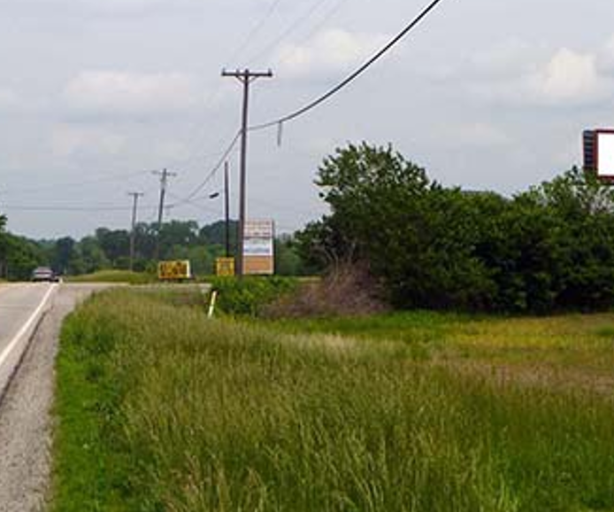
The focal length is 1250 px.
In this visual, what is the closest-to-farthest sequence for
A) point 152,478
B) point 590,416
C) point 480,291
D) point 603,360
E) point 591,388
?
point 152,478 < point 590,416 < point 591,388 < point 603,360 < point 480,291

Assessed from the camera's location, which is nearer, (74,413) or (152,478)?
(152,478)

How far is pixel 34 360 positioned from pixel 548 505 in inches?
676

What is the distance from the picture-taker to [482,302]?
1893 inches

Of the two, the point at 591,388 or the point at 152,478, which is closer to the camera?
the point at 152,478

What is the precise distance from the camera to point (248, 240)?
6582cm

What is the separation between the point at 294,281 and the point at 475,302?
906cm

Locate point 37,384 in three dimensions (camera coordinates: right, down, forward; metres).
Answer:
(-4.42, 2.11, 20.44)

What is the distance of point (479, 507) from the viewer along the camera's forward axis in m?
7.91

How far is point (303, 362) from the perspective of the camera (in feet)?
52.6

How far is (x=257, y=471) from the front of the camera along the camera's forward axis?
9239mm

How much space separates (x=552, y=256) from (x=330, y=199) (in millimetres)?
15390

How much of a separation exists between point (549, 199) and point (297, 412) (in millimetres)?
43544

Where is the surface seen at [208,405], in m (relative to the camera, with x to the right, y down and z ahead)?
(-0.88, 1.33, 11.12)

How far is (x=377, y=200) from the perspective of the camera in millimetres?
49937

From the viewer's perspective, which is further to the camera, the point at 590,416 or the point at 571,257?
the point at 571,257

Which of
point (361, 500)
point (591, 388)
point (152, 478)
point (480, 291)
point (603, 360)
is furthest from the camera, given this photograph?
point (480, 291)

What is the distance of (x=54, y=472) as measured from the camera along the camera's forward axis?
1182cm

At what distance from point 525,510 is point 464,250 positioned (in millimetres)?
37321

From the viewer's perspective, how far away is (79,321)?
34165mm

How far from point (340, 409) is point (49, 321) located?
31571 millimetres

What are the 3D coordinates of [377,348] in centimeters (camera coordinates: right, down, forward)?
(125, 164, 2206)

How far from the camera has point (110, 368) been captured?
19940 mm
